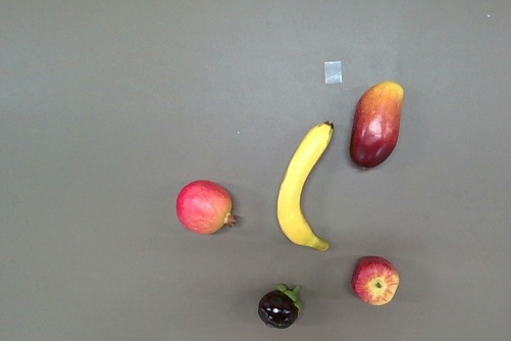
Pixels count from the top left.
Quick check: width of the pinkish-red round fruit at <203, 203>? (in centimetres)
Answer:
Roughly 7.6 centimetres
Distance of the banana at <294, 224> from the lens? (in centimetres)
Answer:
Roughly 57.8 centimetres
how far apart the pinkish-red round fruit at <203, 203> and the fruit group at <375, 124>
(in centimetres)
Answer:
Roughly 25.7 centimetres
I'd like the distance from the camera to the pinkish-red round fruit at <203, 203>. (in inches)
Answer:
Roughly 21.5 inches
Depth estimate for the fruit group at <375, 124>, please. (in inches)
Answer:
Roughly 20.7 inches
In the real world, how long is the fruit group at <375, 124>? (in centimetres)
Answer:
Roughly 11.3 centimetres
